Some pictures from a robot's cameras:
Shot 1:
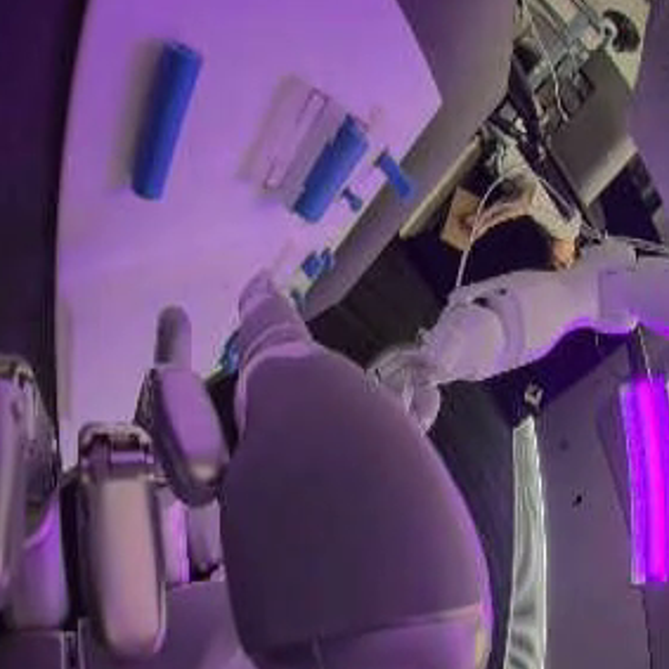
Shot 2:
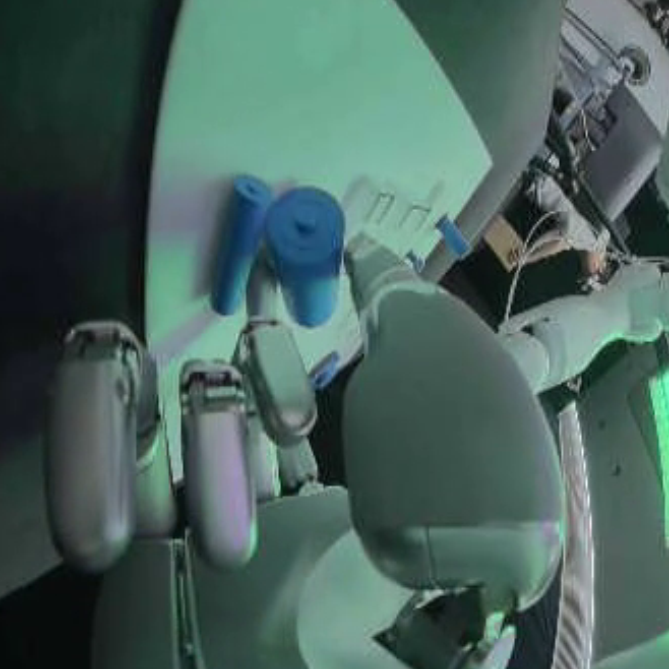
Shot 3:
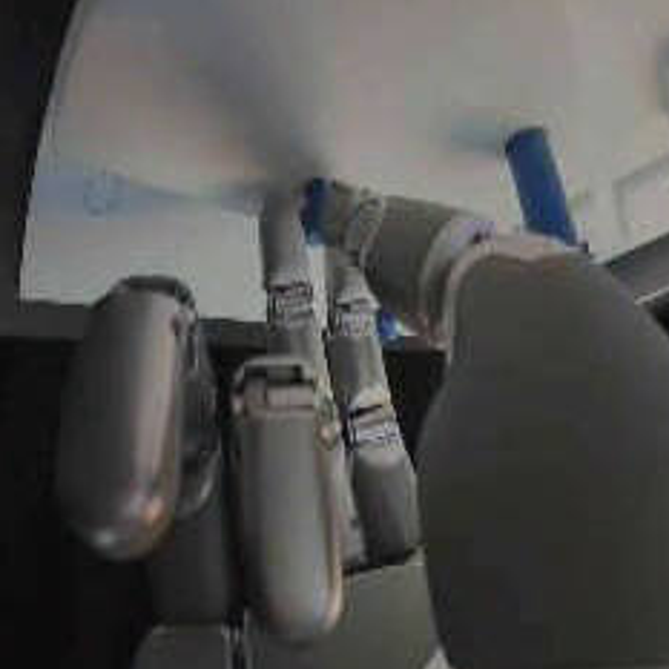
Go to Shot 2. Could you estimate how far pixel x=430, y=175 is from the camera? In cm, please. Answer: 19.9cm.
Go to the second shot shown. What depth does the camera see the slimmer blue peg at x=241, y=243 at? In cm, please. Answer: 9.2cm.
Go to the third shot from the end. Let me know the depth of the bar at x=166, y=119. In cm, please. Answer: 9.1cm.
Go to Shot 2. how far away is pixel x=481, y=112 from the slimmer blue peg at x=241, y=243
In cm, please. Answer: 22.4cm.
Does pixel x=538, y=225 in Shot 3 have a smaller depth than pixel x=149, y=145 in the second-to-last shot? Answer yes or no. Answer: No.
